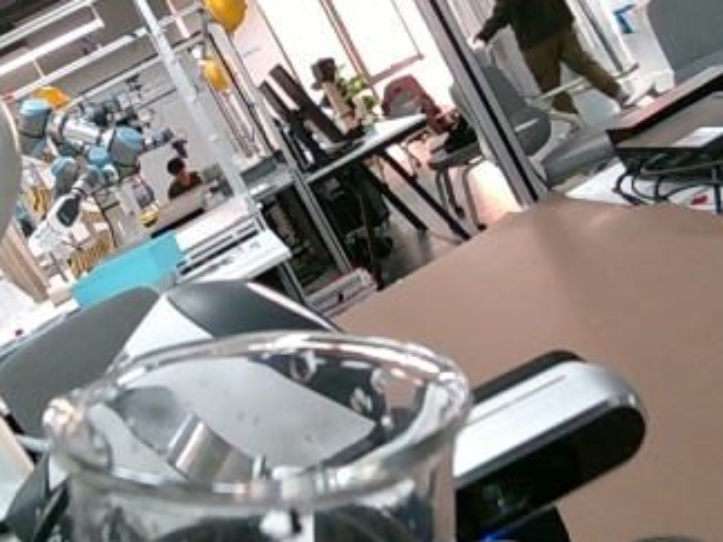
Input: Estimate the distance between the camera and the spot at pixel 688,199.
Output: 41.7 inches
Input: Report the depth value at the spot at pixel 387,328.
Output: 46.7 inches
Input: Please report the distance between the lens and the spot at pixel 43,482.
Output: 13.3 inches
Input: Distance of the spot at pixel 503,398 from the lens?
Output: 8.6 inches
Input: Please estimate how far the spot at pixel 487,400 lies from the spot at pixel 43,482.
Output: 7.8 inches
Input: Report the depth value at the spot at pixel 126,509.
Output: 3.9 inches
Input: Length of the straight line joining the spot at pixel 688,199 and the spot at pixel 612,217?
Output: 4.3 inches
Input: The spot at pixel 487,400 or the spot at pixel 612,217: which one is nearer the camera?
Output: the spot at pixel 487,400
